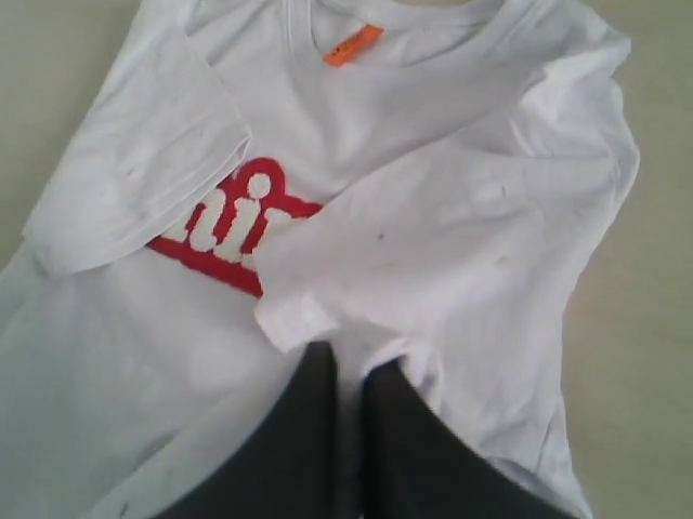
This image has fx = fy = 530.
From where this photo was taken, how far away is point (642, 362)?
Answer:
~242 mm
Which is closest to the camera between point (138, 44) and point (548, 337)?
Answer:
point (548, 337)
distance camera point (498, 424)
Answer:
~248 mm
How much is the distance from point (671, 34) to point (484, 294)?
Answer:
~187 mm
